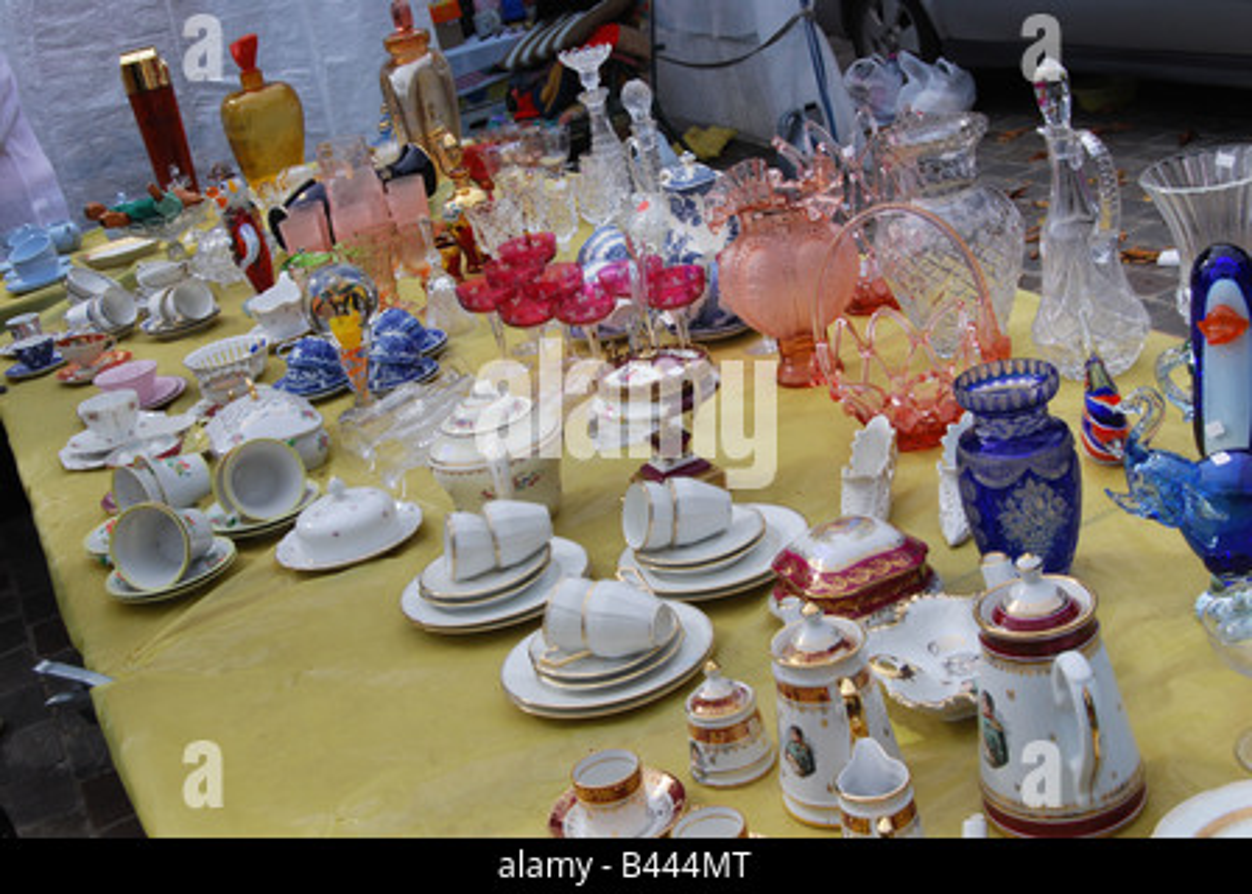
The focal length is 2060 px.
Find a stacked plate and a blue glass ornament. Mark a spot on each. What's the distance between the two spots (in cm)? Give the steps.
Stacked plate: at (605, 677), depth ≈ 181.5 cm
Blue glass ornament: at (1018, 465), depth ≈ 178.0 cm
Offset across the image ≈ 40.3 cm
Depth offset = 181.5 − 178.0 = 3.5 cm
Total distance = √(offset across the image² + depth offset²) = √(40.3² + 3.5²) = 40.5 cm
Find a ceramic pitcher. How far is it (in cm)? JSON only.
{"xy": [1052, 713], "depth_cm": 150.3}
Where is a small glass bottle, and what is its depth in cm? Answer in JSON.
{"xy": [261, 118], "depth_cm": 395.1}
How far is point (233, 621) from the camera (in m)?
2.162
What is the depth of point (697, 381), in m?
2.144
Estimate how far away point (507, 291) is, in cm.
241.7
